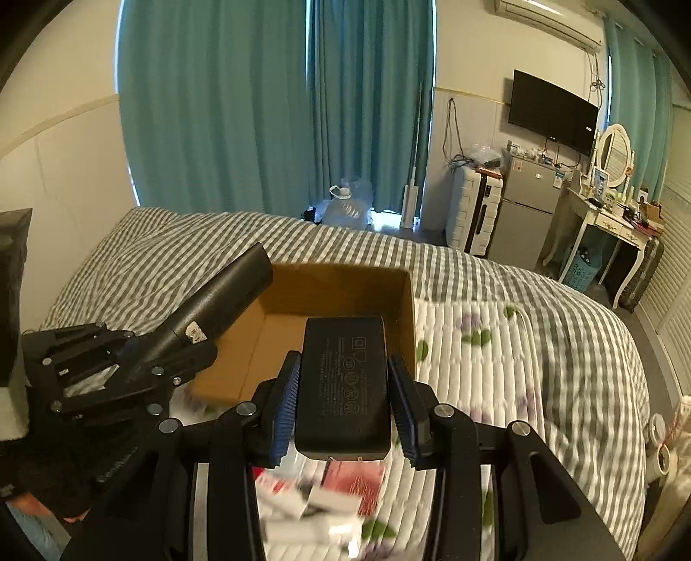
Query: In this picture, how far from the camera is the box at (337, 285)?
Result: It's 0.350 m away.
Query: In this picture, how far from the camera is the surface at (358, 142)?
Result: It's 1.936 m away.
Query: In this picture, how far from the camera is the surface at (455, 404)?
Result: It's 0.286 m away.
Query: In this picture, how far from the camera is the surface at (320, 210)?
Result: It's 1.676 m away.
